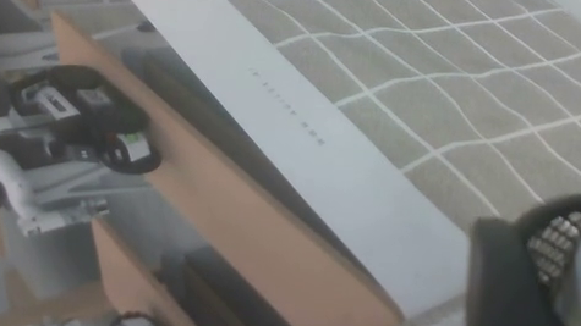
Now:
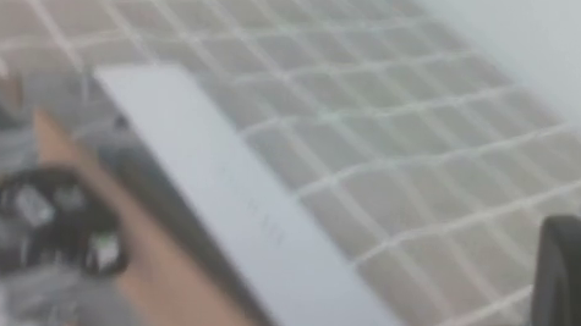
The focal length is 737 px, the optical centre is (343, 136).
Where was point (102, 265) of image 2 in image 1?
[132, 161]
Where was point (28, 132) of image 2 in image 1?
[47, 33]
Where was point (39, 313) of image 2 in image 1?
[67, 205]
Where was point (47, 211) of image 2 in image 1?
[70, 108]
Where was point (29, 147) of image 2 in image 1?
[49, 46]
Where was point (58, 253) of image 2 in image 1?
[84, 148]
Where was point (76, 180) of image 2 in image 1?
[100, 79]
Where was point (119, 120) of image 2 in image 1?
[143, 25]
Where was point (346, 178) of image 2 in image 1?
[386, 92]
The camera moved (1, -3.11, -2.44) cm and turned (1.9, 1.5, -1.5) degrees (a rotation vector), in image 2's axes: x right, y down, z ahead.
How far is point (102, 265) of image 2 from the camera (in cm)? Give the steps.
Match in image 1: (132, 161)
Lens distortion: small
With the camera's turn undone = (132, 161) rotated by (-1.9, -1.5, 1.5) degrees = (110, 180)
Disparity in y = 180 - 265 = -85 px
Pixels from centre = 180 - 136 = 44 px
Depth = (focal length × move down - pixels from centre × move ahead) / disparity = (737 × (-3.11) - 44 × (-2.44)) / (-85) = (-2292.07 - (-107.36)) / (-85) = -2184.71 / (-85) = 25.7 cm
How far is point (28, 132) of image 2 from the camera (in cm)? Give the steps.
Match in image 1: (47, 33)
Lens distortion: small
With the camera's turn undone = (47, 33) rotated by (-1.9, -1.5, 1.5) degrees = (28, 49)
Disparity in y = 49 - 132 = -83 px
Pixels from centre = 49 - 136 = -87 px
Depth = (focal length × move down - pixels from centre × move ahead) / disparity = (737 × (-3.11) - (-87) × (-2.44)) / (-83) = (-2292.07 - 212.28) / (-83) = -2504.35 / (-83) = 30.2 cm
